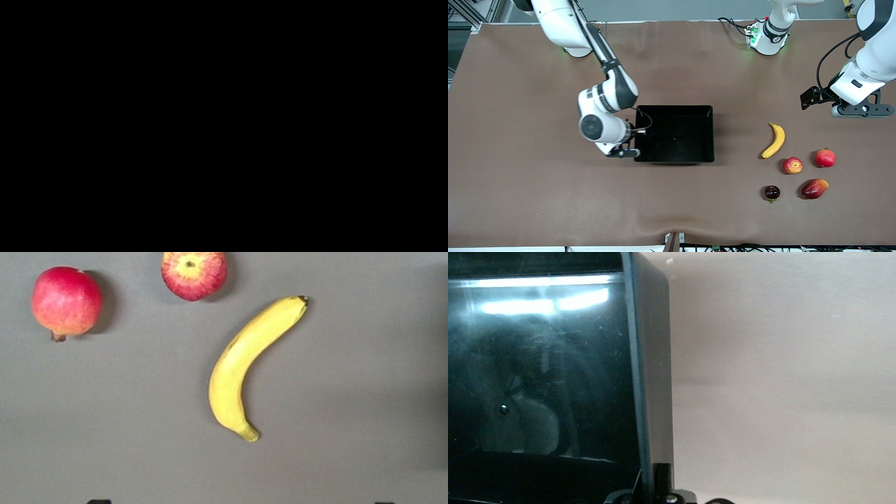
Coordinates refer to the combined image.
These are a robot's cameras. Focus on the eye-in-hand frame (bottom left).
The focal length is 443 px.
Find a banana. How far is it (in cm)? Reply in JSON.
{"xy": [231, 368], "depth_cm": 52.3}
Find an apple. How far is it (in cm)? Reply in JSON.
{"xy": [195, 268], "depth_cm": 48.2}
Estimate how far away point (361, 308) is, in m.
0.54
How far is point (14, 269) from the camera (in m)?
0.55
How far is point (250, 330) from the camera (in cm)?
51.9
